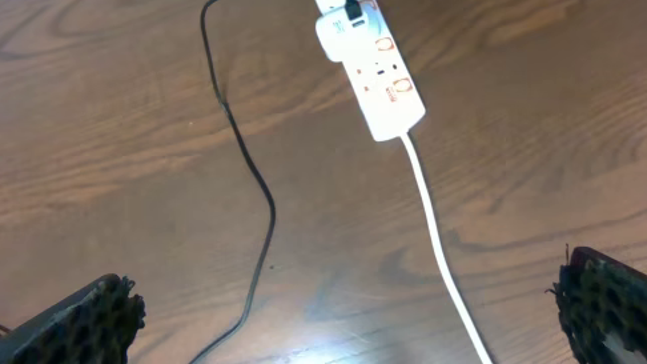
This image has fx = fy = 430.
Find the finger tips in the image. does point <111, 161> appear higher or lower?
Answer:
higher
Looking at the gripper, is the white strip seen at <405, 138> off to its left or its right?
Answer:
right
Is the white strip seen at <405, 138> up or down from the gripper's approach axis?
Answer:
down
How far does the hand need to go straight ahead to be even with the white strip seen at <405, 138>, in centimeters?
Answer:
~37.5 centimeters
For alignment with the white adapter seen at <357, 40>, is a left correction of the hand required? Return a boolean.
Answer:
false
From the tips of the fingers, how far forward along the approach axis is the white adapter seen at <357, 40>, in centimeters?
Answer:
~40.3 centimeters
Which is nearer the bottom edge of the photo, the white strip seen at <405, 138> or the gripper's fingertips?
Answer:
the gripper's fingertips
